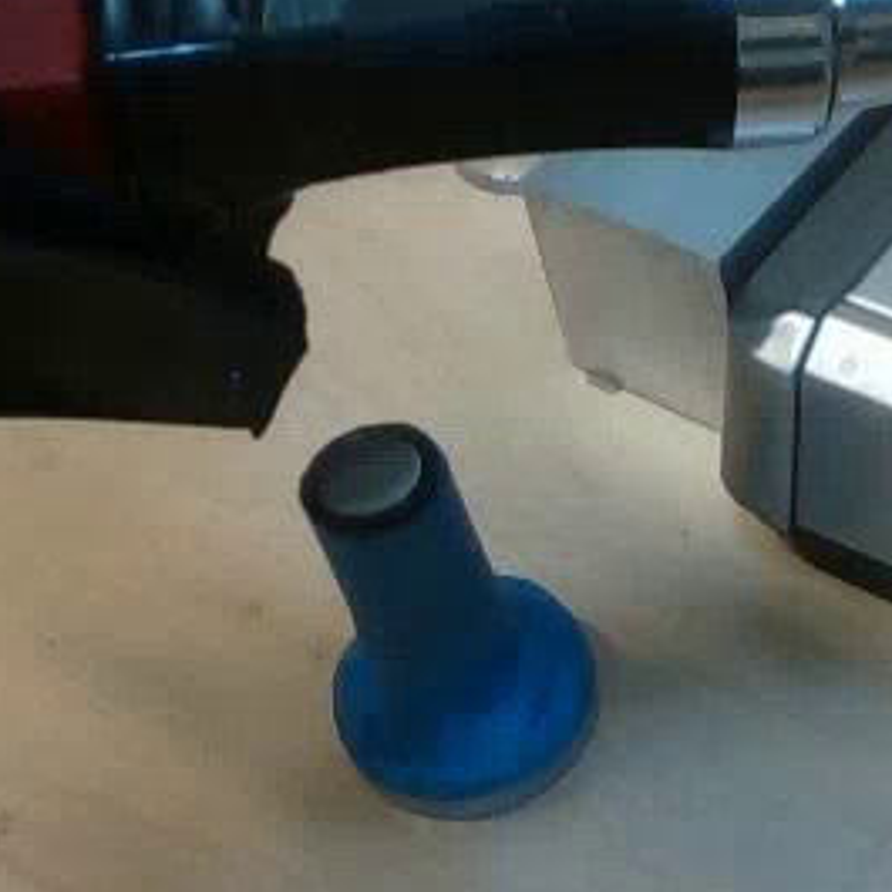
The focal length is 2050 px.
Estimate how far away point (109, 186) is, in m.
0.238
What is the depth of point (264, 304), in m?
0.251
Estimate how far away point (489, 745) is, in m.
0.381
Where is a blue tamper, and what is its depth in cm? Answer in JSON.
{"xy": [466, 678], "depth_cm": 37.5}
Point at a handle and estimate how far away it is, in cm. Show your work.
Position in the image: (281, 58)
Edges: (96, 62), (735, 58)
Apparent span = sqrt((735 - 96)^2 + (62 - 58)^2) = 639 px
True span: about 7.1 cm
Depth = focal length * true span / apparent span = 2050 * 7.1 / 639 = 22.8 cm
